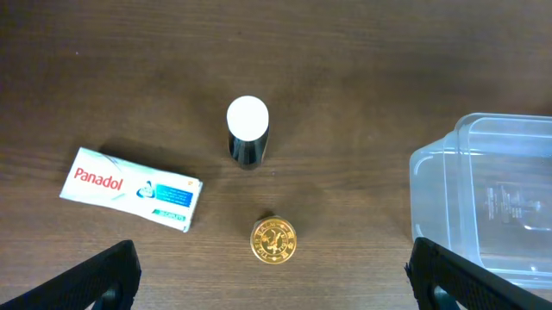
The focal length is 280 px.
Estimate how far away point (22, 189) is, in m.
0.285
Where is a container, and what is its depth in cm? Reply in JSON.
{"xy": [481, 170], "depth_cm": 32.1}
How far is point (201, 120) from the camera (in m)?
0.311
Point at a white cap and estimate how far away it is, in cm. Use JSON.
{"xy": [247, 111], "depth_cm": 20.0}
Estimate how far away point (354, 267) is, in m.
0.292
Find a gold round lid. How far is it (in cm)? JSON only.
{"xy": [272, 235], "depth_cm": 24.3}
